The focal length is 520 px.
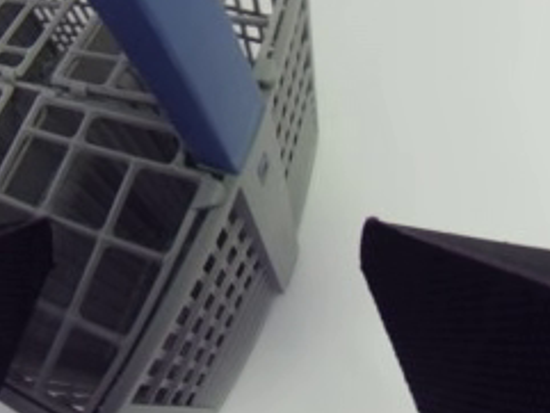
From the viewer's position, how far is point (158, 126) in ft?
0.386

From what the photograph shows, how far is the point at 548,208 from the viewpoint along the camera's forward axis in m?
0.217

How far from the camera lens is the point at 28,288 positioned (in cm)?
9.3

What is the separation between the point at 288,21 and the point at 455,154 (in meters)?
0.137

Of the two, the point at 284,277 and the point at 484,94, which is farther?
the point at 484,94

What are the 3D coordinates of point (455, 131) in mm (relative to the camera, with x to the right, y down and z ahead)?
(87, -33, 238)

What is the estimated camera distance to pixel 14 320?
0.086 meters

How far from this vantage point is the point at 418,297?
8.8 centimetres

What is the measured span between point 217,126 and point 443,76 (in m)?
0.187

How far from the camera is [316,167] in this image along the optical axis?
241mm

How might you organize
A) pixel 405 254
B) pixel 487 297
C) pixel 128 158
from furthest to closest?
pixel 128 158 → pixel 405 254 → pixel 487 297

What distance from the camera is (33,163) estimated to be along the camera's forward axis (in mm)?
120

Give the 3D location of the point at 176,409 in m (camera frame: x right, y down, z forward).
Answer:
(-0.028, 0.063, 0.148)

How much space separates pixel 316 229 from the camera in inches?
9.04

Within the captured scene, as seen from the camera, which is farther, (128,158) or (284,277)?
(284,277)

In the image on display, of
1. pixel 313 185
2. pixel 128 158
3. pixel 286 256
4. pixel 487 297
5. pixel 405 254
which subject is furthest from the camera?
pixel 313 185

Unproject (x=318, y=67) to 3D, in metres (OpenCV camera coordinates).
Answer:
(0.023, -0.072, 0.263)

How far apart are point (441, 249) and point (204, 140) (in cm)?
5.2

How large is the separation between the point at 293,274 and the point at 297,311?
16mm

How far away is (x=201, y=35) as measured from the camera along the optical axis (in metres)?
0.085

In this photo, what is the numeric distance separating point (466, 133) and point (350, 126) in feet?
0.189

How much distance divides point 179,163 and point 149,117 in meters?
0.015

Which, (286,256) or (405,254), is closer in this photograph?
(405,254)
